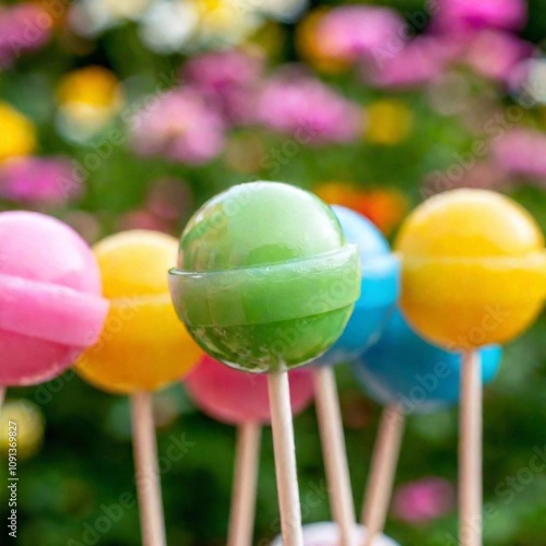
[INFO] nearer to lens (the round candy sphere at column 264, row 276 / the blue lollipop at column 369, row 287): the round candy sphere
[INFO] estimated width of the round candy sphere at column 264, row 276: 0.03 metres
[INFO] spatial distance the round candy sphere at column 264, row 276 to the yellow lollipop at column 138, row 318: 0.04 metres
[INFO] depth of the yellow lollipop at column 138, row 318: 0.25 metres
